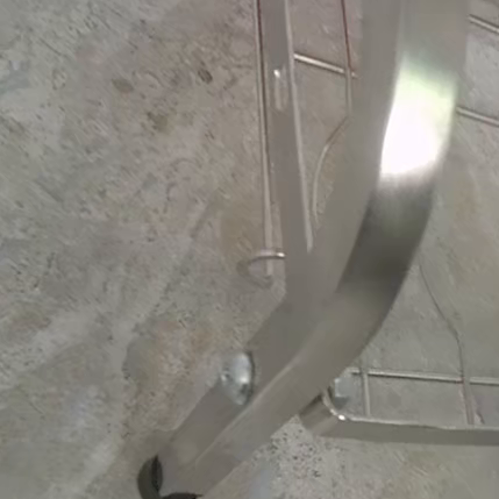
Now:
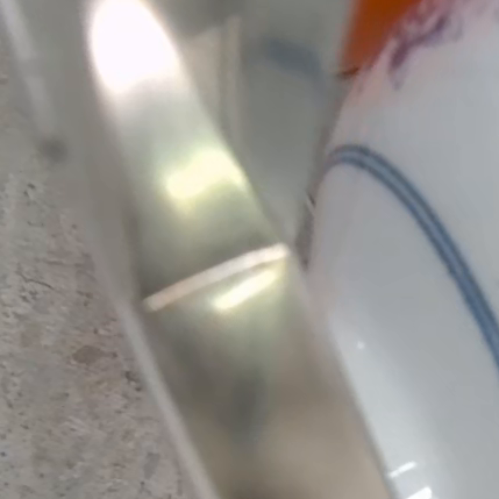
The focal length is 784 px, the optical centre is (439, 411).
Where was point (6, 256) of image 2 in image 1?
out of view
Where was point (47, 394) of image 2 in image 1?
[85, 95]
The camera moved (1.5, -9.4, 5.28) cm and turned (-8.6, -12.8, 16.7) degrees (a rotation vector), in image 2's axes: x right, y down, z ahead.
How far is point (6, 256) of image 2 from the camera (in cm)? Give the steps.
In image 1: out of view, so can't triangulate
Depth ≈ 19.5 cm
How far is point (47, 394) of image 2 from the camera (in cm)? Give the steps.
In image 1: (85, 95)
Lens distortion: small, but non-square pixels can throw off triangulation
Depth ≈ 19.0 cm
